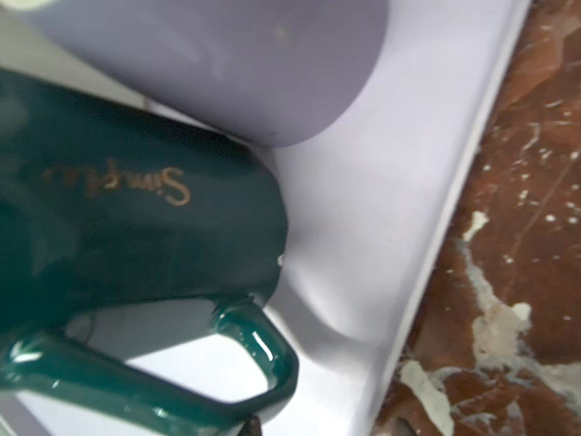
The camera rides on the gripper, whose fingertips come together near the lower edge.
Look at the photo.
The teal mug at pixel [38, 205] is located 9 centimeters from the end effector's fingertips.
